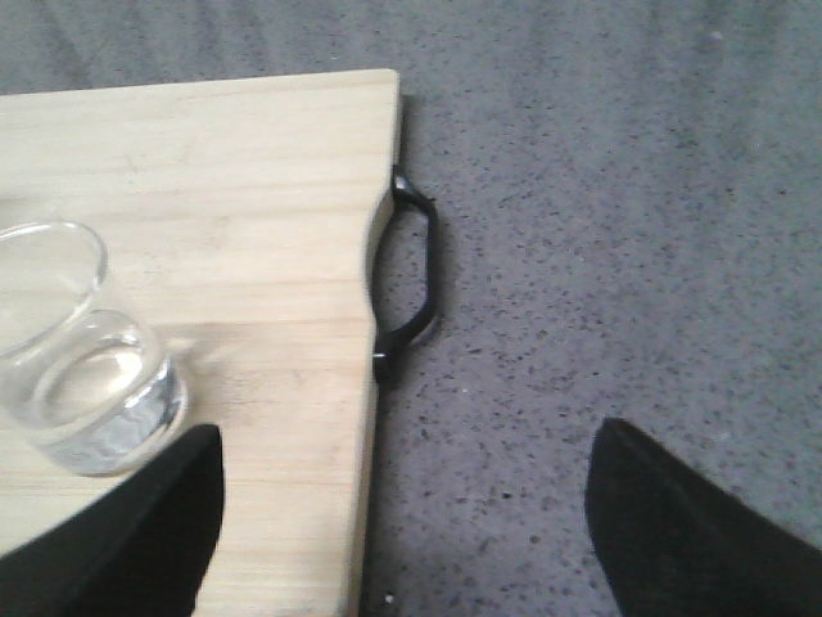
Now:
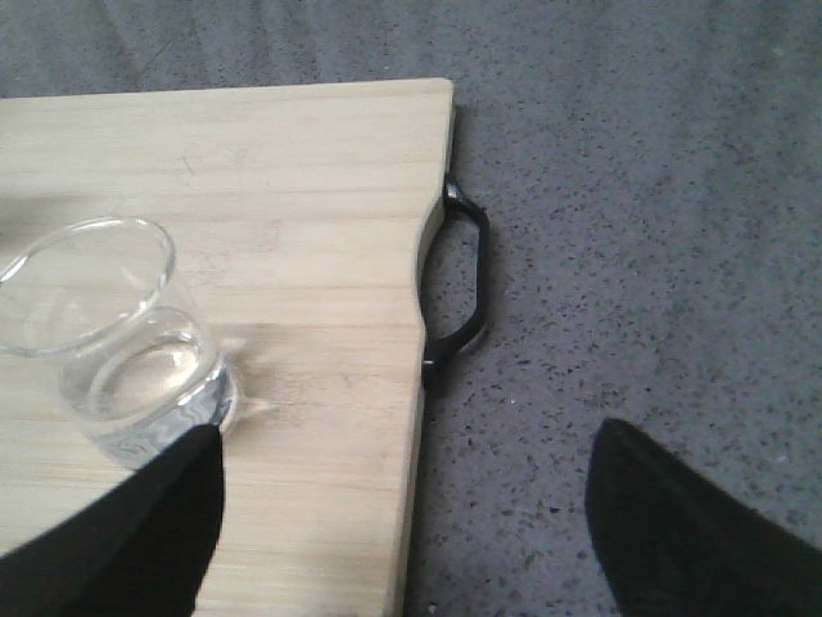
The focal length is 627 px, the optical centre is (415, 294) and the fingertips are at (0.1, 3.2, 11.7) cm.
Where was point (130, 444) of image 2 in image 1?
[77, 450]
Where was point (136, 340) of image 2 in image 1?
[76, 345]
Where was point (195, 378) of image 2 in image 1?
[141, 380]
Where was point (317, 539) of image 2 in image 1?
[270, 536]
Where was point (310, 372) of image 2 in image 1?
[260, 369]
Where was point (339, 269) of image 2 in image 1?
[288, 265]
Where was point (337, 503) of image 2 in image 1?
[289, 499]
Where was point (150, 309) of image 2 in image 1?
[86, 313]
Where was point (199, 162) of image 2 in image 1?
[143, 160]
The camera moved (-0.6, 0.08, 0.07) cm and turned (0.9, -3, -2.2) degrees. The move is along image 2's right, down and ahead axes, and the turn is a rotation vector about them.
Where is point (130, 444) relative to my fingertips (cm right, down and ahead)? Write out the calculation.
Same point in image 1: (77, 450)
Lens distortion: small, but the parallax is too slight for a reliable depth
Estimated depth: about 17.8 cm
Right of the camera = (x - centre x) * depth / focal length = (130 - 415) * 17.8 / 627 = -8.1 cm
Down from the camera = (y - centre y) * depth / focal length = (444 - 294) * 17.8 / 627 = 4.3 cm
From the fingertips = (right, down, depth) - fingertips = (-8.1, 4.3, 17.8) - (0.1, 3.2, 11.7) = (-8.2, 1.1, 6.1) cm
Between the fingers? no
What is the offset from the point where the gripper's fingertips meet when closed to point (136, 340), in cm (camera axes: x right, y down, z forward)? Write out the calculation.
Same point in image 1: (76, 345)
Lens distortion: small, but the parallax is too slight for a reliable depth
Estimated depth: about 16.4 cm
Right of the camera = (x - centre x) * depth / focal length = (136 - 415) * 16.4 / 627 = -7.3 cm
Down from the camera = (y - centre y) * depth / focal length = (340 - 294) * 16.4 / 627 = 1.2 cm
From the fingertips = (right, down, depth) - fingertips = (-7.3, 1.2, 16.4) - (0.1, 3.2, 11.7) = (-7.4, -2.0, 4.7) cm
Between the fingers? no
